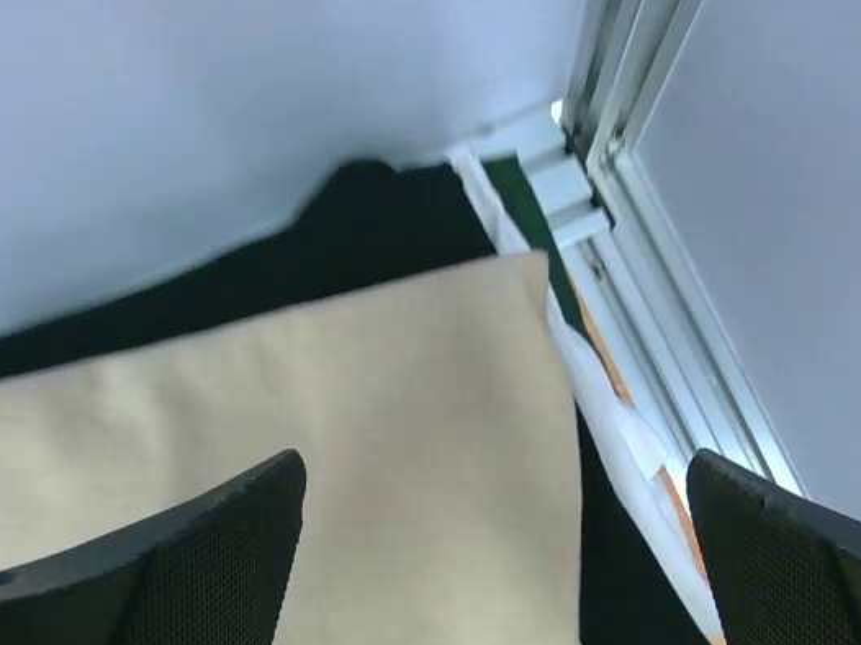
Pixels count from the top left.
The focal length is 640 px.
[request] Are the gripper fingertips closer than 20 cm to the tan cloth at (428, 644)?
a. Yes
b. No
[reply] a
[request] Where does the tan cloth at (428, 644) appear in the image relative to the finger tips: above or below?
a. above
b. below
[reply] b
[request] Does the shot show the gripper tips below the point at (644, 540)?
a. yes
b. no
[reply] b
